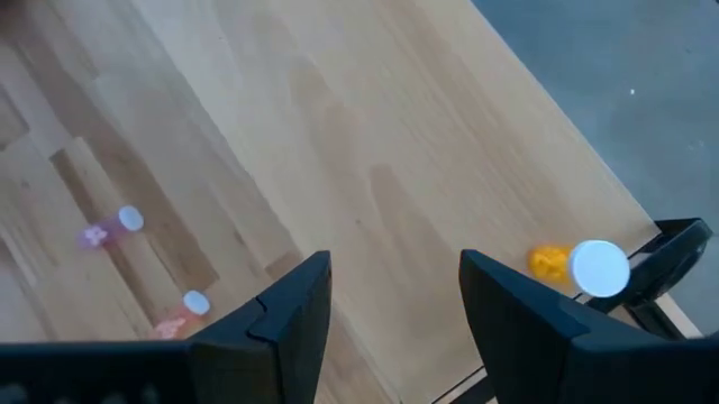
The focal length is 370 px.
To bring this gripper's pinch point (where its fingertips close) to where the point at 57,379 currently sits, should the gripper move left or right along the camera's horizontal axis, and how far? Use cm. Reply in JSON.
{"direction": "left", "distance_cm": 4.1}

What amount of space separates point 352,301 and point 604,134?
128.5 cm

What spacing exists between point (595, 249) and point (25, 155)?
55.3 centimetres

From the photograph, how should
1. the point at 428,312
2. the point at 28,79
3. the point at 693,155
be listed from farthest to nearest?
the point at 693,155, the point at 28,79, the point at 428,312

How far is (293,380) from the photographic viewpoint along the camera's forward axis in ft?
0.22

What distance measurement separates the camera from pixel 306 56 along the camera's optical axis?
0.25 m

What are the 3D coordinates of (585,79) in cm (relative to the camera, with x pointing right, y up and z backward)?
(73.7, 42.0, -122.1)

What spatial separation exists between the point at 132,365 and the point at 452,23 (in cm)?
27.0

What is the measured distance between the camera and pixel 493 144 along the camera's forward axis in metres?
0.24

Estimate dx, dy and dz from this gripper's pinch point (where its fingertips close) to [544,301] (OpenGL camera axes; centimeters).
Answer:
(2.4, -0.1, 3.7)

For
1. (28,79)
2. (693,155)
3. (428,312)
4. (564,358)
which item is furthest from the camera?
(693,155)

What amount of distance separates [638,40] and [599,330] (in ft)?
5.18

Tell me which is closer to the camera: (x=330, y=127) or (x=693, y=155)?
(x=330, y=127)

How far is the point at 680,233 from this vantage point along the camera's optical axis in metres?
0.20

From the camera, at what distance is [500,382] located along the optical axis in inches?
3.24

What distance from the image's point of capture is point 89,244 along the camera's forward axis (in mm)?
392

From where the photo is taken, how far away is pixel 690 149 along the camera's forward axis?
118.8 cm

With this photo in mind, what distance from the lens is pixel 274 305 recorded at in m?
0.07

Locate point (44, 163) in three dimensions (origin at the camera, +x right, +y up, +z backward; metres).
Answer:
(-0.363, 0.045, -0.405)

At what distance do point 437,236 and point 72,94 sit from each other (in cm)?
44.7

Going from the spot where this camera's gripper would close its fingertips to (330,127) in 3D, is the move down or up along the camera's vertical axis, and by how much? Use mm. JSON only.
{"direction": "up", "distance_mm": 70}

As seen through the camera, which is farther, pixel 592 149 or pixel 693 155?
pixel 693 155

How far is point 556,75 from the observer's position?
1.22m

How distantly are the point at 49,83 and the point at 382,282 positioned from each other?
0.46 m

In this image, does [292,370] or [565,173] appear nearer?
[292,370]

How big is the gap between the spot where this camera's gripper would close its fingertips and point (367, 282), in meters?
0.13

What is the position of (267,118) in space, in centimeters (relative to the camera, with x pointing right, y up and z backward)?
(-6.8, 5.8, -24.8)
